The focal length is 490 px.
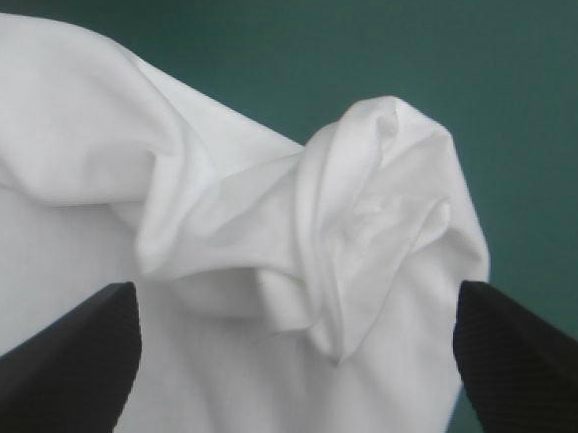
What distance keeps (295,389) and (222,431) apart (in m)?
0.036

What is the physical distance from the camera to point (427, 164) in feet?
0.621

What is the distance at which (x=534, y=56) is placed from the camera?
0.203m

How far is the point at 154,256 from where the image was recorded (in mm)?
179

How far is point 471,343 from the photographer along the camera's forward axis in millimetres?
114

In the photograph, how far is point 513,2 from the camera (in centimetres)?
20.2

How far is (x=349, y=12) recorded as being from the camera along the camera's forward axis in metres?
0.205

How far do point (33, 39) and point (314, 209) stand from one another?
0.137m

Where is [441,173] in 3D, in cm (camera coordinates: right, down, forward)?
(5.9, -1.7, 18.9)

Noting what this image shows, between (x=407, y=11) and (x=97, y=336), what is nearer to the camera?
(x=97, y=336)

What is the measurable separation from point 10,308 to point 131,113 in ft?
0.341

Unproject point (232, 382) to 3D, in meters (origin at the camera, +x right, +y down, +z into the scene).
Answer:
(-0.024, 0.071, 0.214)

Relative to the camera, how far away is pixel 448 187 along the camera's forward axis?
0.623ft

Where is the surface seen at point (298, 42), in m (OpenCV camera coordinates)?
(0.004, -0.075, 0.207)

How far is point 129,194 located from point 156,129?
0.028 m

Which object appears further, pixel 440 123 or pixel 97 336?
pixel 440 123

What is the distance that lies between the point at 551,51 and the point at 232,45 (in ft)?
0.440

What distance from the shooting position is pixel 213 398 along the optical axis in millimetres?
215

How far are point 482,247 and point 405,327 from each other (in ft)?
0.148

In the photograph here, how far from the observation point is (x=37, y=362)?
8.5cm
